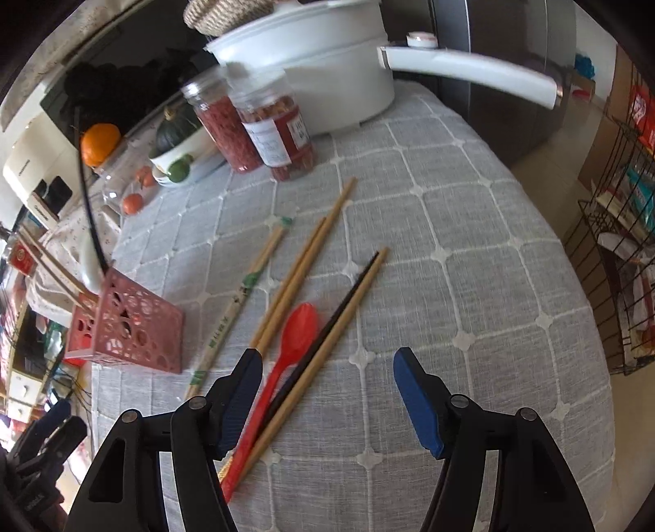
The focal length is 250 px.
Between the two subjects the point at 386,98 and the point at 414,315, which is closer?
the point at 414,315

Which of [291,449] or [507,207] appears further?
[507,207]

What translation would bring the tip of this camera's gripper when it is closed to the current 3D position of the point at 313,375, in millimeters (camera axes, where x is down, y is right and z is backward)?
(25, -12, -40)

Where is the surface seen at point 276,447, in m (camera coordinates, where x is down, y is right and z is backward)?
(0.115, -0.038, -0.153)

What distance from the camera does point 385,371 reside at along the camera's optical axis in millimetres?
160

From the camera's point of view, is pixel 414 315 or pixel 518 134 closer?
pixel 414 315

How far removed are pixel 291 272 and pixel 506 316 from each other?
0.564ft

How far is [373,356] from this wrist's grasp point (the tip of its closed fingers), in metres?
0.048

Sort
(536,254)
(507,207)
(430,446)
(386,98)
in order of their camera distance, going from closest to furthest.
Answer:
(430,446), (536,254), (507,207), (386,98)

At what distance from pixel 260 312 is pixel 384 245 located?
116 mm

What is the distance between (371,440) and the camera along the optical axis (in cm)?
14.2

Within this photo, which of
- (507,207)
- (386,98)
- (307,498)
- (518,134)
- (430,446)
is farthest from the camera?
(518,134)

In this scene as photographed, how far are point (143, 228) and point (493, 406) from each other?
0.484m

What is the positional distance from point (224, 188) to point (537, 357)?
0.376 meters

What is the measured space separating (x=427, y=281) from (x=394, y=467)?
134mm

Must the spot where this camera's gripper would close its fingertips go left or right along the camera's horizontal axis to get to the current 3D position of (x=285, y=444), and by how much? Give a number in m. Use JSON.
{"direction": "left", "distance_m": 0.033}

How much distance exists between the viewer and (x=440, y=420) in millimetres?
68

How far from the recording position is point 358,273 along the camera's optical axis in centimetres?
19.6

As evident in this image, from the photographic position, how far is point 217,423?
67mm

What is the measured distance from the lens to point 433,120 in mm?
250

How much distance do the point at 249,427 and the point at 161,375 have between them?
12.3 centimetres

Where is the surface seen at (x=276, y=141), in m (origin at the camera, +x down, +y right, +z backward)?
(-0.142, -0.051, -0.212)

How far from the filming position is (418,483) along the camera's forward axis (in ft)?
0.391

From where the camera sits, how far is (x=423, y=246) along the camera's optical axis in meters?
0.190

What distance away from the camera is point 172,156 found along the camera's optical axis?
25.8 centimetres

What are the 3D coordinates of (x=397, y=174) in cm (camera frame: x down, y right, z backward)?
(-11.3, 6.8, -22.7)

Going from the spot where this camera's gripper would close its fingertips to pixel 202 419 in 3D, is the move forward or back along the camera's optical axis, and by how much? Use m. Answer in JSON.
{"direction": "back", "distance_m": 0.063}
